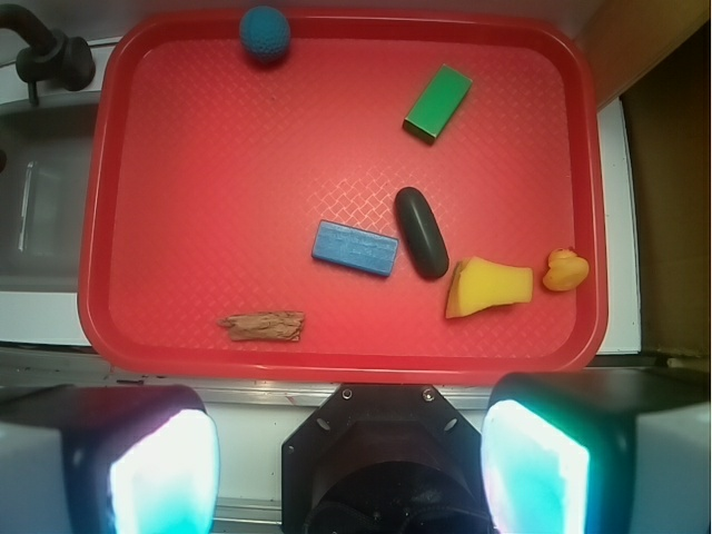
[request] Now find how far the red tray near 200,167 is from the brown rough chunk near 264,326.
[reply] about 142 mm
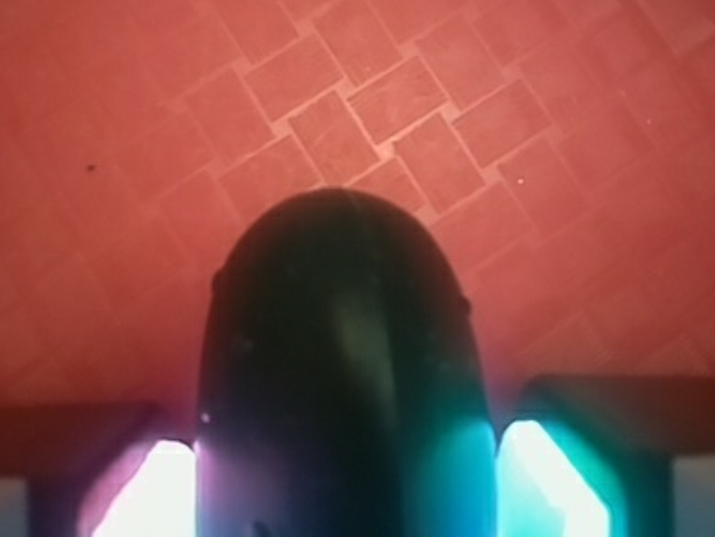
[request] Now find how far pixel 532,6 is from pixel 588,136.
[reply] about 19 mm
